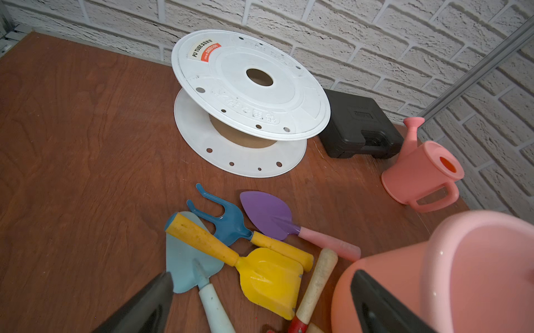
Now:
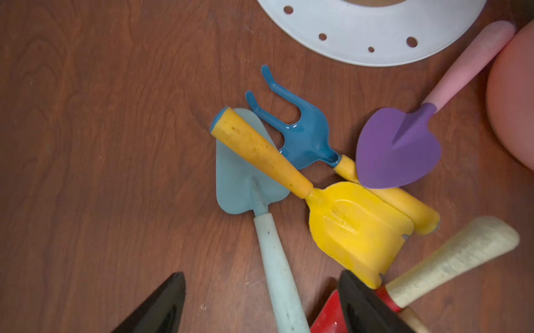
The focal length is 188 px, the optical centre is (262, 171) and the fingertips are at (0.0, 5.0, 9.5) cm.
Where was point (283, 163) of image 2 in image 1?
[217, 243]
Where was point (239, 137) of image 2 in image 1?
[186, 230]
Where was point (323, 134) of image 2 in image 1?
[240, 220]
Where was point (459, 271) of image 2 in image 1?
[323, 283]
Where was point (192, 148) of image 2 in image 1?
[142, 246]
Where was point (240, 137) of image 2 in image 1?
[187, 230]
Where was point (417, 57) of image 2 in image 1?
[283, 171]
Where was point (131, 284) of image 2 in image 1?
out of view
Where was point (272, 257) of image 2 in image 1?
[216, 317]
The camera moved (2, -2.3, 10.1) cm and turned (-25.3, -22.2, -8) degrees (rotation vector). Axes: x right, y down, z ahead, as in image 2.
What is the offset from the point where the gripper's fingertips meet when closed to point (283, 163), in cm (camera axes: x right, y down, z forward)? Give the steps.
Same point in image 1: (217, 243)
Lens distortion: small
Without the rotation = (217, 243) rotated by (25.3, 22.2, 8) degrees = (289, 154)
Parallax in y = 154 − 163 = -9 px, too small to triangulate
Depth ≈ 15.8 cm
Right of the camera = (x − centre x) × depth ÷ focal length = (283 − 262) × 15.8 ÷ 188 = 1.8 cm
Down from the camera = (y − centre y) × depth ÷ focal length = (163 − 171) × 15.8 ÷ 188 = -0.7 cm
Offset = (right, down, depth) − fingertips = (1.8, -0.7, 15.8) − (0.0, 5.0, 9.5) = (1.8, -5.7, 6.3) cm
Is that point where the fingertips would close? no
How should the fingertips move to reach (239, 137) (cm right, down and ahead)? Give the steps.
Same point in image 1: (186, 230)
Lens distortion: small
Without the rotation = (186, 230) rotated by (25.3, 22.2, 8) degrees = (263, 138)
Parallax in x = 263 − 239 = 24 px
Pixels from centre = 263 − 262 = 1 px
Depth = (focal length × move right − pixels from centre × move ahead) ÷ parallax = (188 × 2 − 1 × 10.1) ÷ 24 = (376 − 10.1) ÷ 24 = 365.9 ÷ 24 = 15.2 cm
Right of the camera ≈ -1.9 cm
Down from the camera ≈ -2.6 cm
Offset = (right, down, depth) − fingertips = (-1.9, -2.6, 15.2) − (0.0, 5.0, 9.5) = (-1.9, -7.6, 5.7) cm
Is that point where the fingertips would close? no
